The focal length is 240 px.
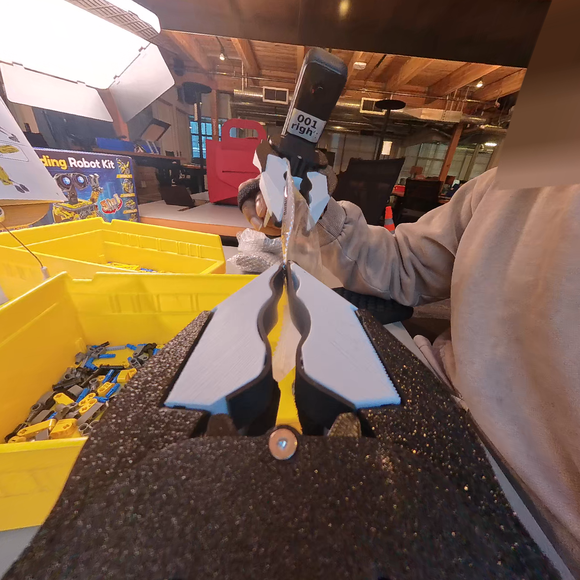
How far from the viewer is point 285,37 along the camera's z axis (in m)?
3.17

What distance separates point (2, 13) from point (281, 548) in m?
0.72

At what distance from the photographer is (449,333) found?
0.43 metres

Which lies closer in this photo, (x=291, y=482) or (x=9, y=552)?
(x=291, y=482)

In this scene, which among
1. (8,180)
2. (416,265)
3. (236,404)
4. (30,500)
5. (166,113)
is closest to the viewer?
(236,404)

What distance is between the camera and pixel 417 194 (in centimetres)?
328.1

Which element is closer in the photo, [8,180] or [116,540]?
[116,540]

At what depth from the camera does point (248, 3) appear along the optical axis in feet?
9.97

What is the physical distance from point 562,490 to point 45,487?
1.168 ft

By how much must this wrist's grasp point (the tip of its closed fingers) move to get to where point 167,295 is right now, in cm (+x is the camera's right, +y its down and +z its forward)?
(-15.6, 2.1, 15.7)

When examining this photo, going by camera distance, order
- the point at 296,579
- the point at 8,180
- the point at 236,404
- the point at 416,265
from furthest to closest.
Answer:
the point at 416,265, the point at 8,180, the point at 236,404, the point at 296,579

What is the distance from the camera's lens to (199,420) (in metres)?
0.06

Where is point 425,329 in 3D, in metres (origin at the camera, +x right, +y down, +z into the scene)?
(0.301, 0.087, 0.541)

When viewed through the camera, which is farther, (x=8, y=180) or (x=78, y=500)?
(x=8, y=180)

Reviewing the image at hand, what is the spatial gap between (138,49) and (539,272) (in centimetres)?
75.6

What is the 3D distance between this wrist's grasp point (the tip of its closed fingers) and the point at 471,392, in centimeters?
25.7

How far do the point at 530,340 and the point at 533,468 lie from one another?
0.11 meters

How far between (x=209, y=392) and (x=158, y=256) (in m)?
0.54

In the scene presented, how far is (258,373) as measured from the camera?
0.235 feet

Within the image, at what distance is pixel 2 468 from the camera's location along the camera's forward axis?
0.12 metres

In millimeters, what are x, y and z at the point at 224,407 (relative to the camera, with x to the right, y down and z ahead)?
(-17, 31, 64)

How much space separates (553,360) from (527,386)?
0.03m

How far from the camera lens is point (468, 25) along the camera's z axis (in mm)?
2971

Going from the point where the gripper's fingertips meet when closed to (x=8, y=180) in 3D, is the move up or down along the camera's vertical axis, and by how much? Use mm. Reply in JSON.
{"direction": "up", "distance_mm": 102}

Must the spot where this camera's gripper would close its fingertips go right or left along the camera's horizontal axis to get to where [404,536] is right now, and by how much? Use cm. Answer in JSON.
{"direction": "right", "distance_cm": 1.9}

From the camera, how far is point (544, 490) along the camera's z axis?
0.20 metres

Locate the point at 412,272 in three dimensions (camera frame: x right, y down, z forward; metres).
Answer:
(0.202, -0.028, 0.401)
